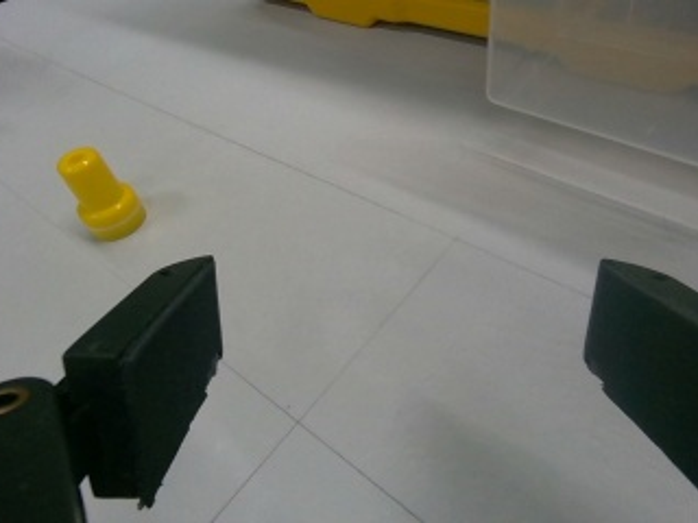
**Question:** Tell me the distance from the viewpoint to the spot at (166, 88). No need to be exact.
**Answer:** 31 cm or so.

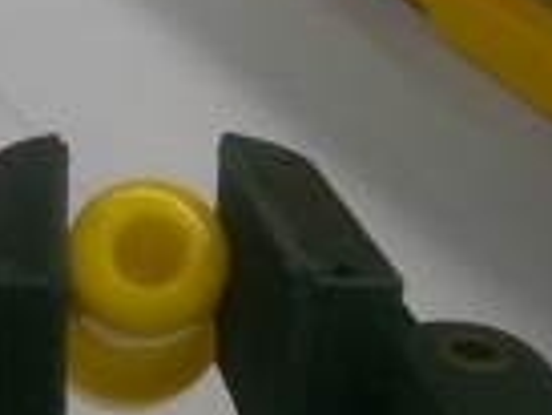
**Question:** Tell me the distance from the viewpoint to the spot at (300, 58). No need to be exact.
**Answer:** 31 cm or so.

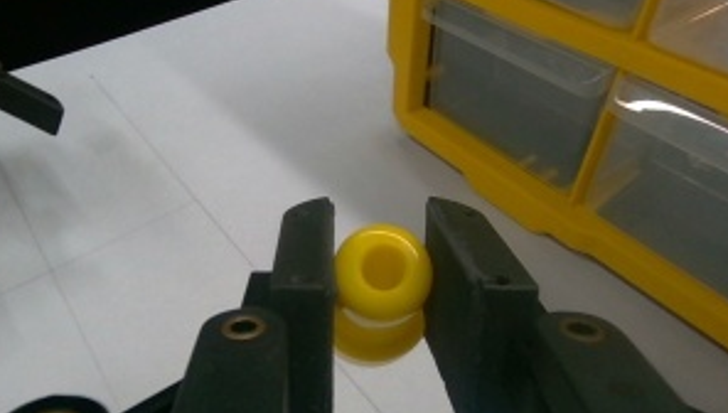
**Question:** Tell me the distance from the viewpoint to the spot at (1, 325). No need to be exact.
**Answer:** 26 cm or so.

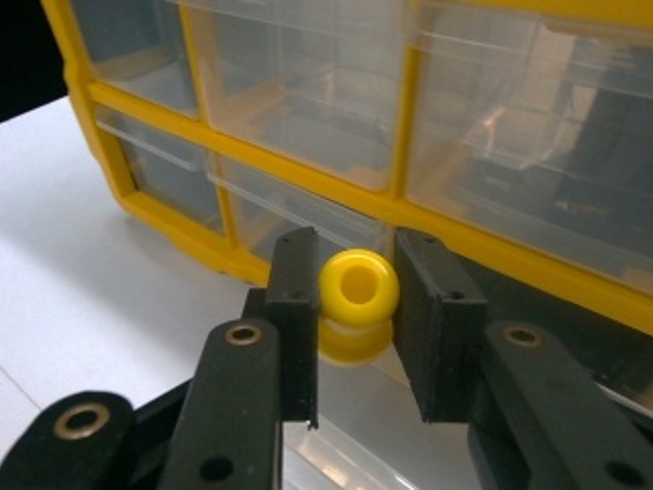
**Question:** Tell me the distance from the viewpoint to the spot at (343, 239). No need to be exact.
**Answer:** 22 cm or so.

